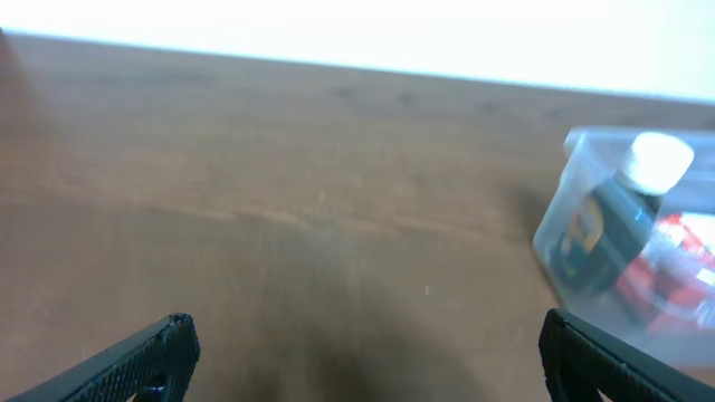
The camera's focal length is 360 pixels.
The round white cap located at (659, 155) and the container located at (646, 300) sit about 82 mm from each other.
The camera is separated from the bottle by 222 mm.
The container has a depth from the camera of 195 mm.
The physical length of the bottle comes to roughly 111 mm.
